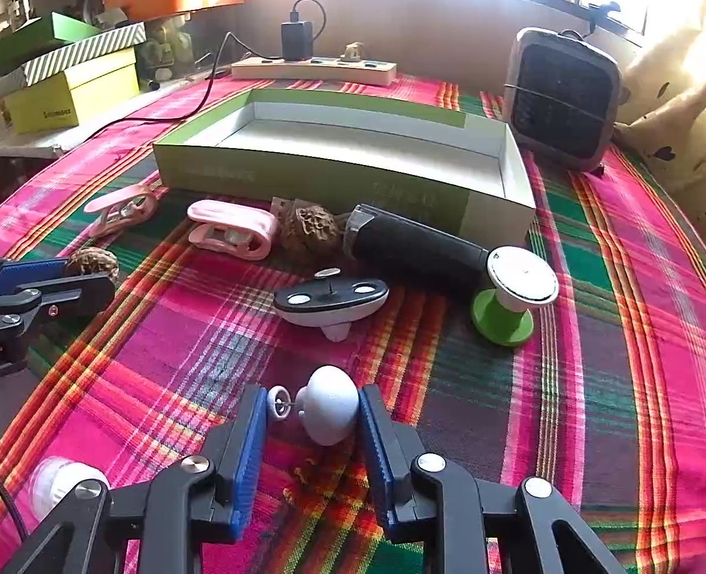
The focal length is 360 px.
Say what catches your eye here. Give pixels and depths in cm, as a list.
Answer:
- small white knob (329, 404): 10.1 cm
- walnut (94, 262): 14.3 cm

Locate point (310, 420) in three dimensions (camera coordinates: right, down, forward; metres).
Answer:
(-0.013, 0.041, 0.105)

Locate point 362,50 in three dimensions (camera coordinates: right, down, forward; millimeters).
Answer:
(33, -451, 582)

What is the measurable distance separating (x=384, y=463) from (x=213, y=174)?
198 mm

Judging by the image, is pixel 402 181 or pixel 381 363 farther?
pixel 402 181

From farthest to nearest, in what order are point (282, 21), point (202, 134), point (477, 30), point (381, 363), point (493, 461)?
point (282, 21), point (477, 30), point (202, 134), point (381, 363), point (493, 461)

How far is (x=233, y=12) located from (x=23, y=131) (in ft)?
1.604

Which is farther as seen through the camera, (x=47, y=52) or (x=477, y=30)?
(x=477, y=30)

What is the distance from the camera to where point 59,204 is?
8.70 inches

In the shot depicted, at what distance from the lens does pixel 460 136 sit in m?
0.285

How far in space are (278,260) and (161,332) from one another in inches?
2.72

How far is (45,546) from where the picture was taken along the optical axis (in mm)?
34

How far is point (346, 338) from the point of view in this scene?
0.147 m

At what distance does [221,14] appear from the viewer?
0.538m

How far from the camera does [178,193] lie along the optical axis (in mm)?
225

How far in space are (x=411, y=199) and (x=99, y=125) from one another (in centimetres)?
46.3

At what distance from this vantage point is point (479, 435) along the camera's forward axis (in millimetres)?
121

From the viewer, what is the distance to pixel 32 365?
0.120 m
